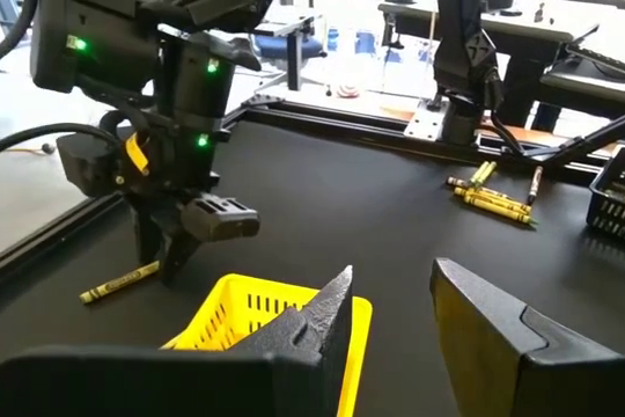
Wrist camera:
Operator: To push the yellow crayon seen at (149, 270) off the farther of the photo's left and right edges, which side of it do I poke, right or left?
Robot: Left
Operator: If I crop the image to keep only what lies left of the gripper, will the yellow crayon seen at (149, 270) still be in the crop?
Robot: Yes
